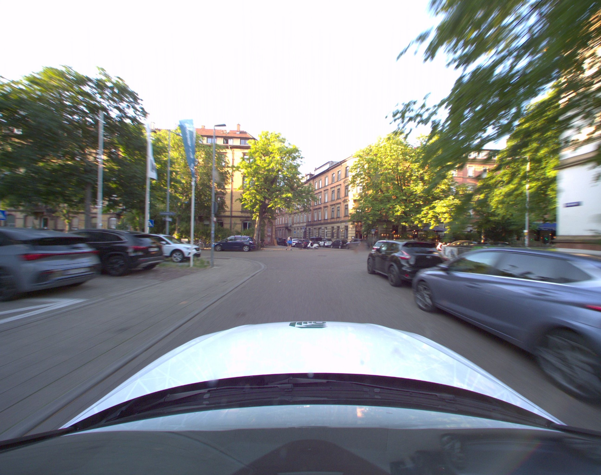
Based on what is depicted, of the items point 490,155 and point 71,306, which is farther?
point 71,306

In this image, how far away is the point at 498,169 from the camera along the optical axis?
4263mm

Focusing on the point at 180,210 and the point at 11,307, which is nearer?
the point at 11,307

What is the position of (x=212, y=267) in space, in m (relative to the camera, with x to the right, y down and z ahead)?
(-4.38, 1.46, 10.69)

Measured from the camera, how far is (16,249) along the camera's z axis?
16.0 ft

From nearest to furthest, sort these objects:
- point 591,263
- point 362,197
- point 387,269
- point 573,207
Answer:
1. point 591,263
2. point 387,269
3. point 573,207
4. point 362,197

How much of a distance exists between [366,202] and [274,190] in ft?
35.6

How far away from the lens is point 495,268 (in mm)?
3308

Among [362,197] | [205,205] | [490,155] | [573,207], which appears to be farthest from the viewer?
[362,197]

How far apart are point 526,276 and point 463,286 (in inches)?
35.8

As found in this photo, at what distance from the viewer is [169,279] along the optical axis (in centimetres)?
767

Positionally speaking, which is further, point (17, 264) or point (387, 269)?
point (387, 269)

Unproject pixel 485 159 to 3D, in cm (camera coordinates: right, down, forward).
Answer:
(285, -119, 354)

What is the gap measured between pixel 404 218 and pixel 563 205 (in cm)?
1591

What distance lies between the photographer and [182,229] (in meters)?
27.5

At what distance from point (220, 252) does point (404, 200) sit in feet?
83.1

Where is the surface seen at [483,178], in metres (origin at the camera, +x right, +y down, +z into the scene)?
(3.72, -1.19, 4.67)

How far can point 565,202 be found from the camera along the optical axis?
10546mm

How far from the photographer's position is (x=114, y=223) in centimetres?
3450

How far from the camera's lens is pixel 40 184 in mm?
10353

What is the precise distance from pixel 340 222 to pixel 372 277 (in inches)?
1287

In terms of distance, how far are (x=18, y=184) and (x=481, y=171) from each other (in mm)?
16665

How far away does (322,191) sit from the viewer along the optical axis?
48293 millimetres
